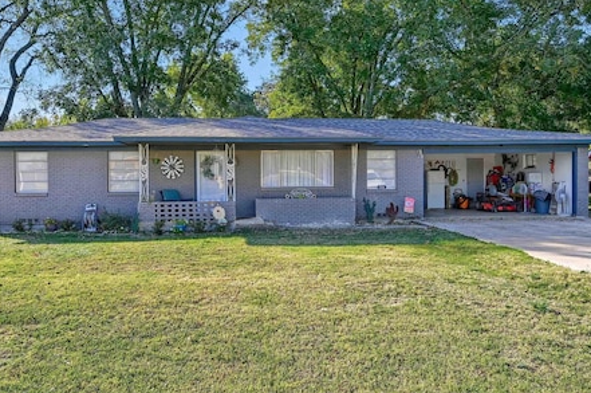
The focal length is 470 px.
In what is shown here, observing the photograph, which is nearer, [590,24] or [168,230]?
[168,230]

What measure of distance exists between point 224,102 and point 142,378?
777 inches

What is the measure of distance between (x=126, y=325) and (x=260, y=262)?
2819mm

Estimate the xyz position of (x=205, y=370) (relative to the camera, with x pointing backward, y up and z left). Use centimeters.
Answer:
(-353, -131, 68)

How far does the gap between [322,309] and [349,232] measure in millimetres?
5592

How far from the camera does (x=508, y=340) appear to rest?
4067 millimetres

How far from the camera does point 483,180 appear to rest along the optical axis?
54.1 feet

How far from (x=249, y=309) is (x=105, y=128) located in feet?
33.4

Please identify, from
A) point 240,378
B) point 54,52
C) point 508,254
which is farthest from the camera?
point 54,52

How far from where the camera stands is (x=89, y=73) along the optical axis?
61.5 feet

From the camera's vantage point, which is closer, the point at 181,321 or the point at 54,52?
the point at 181,321

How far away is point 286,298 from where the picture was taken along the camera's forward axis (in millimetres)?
5017

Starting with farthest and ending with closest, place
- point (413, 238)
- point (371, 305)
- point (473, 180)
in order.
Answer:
1. point (473, 180)
2. point (413, 238)
3. point (371, 305)

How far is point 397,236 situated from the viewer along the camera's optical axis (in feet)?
31.1

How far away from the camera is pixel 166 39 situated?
61.4 ft

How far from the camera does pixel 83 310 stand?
4579mm

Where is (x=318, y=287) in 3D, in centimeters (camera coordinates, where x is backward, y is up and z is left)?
(-541, -105, -26)

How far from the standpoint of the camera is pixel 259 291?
207 inches

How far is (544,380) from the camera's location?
3471mm

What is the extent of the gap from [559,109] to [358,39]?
10.4 m

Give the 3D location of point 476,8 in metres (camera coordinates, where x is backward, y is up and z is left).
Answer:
(-20.94, 8.35, -8.03)

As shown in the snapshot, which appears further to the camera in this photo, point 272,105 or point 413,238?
point 272,105

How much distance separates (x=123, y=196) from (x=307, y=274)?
7.36 m
